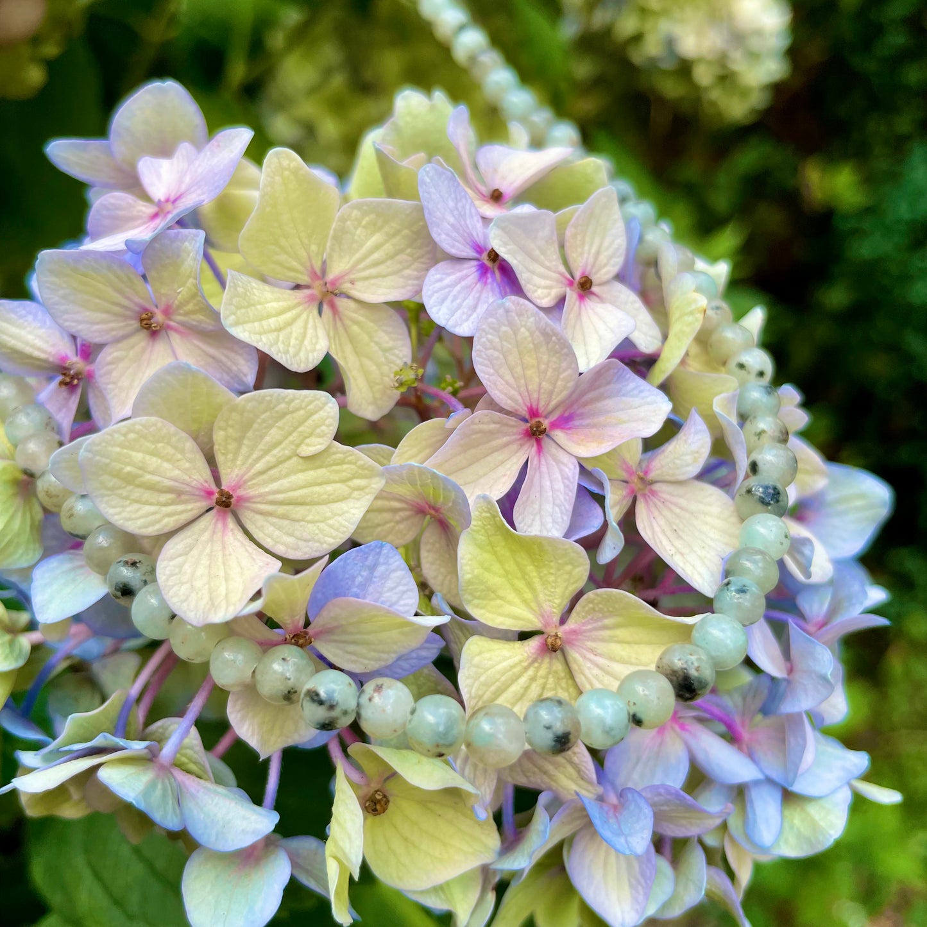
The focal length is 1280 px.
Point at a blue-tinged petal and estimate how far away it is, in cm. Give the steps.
Position in the image: (367, 579)
Endpoints: (316, 582), (414, 578)
Apparent size = √((414 - 316)² + (582 - 578)²) = 98 px
Actual size ≈ 1.2 cm
Depth = focal length · actual size / apparent size = 1280 · 1.2 / 98 = 15.7 cm
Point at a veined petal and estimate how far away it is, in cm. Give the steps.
Position in the image: (310, 500)
Endpoints: (245, 526), (380, 470)
Apparent size = √((380 - 245)² + (526 - 470)²) = 146 px
Actual size ≈ 1.9 cm
Depth = focal length · actual size / apparent size = 1280 · 1.9 / 146 = 16.7 cm
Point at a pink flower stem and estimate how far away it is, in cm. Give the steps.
Position in the image: (185, 723)
Endpoints: (161, 765), (212, 677)
Apparent size = √((212 - 161)² + (765 - 677)²) = 102 px
Actual size ≈ 1.3 cm
Depth = focal length · actual size / apparent size = 1280 · 1.3 / 102 = 16.3 cm
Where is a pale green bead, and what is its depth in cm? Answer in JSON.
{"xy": [494, 736], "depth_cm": 15.9}
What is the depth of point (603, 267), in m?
0.19
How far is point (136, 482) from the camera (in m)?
0.16
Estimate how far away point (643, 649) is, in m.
0.17
